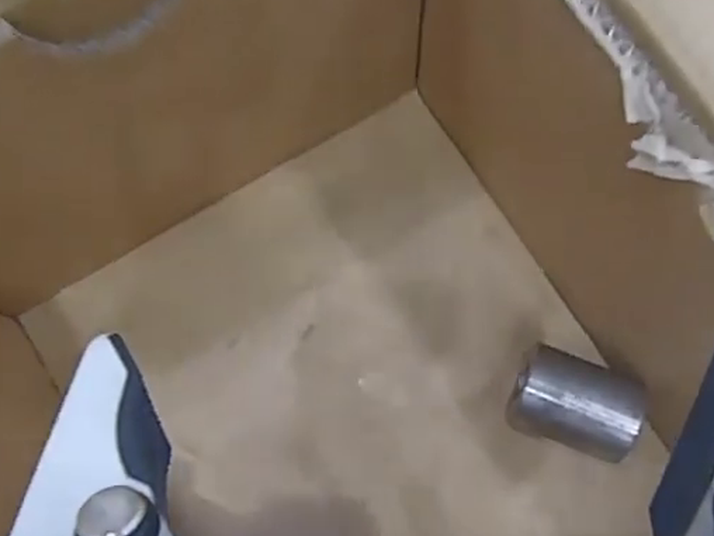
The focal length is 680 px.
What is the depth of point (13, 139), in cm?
21.6
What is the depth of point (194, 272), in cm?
32.2
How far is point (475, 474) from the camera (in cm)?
31.3
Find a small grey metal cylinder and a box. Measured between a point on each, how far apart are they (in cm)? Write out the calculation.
Small grey metal cylinder: at (576, 403), depth ≈ 28.5 cm
Box: at (207, 132), depth ≈ 27.5 cm
Offset across the image ≈ 18.7 cm
Depth offset = 28.5 - 27.5 = 1.0 cm
Distance = √(offset across the image² + depth offset²) = √(18.7² + 1.0²) = 18.7 cm
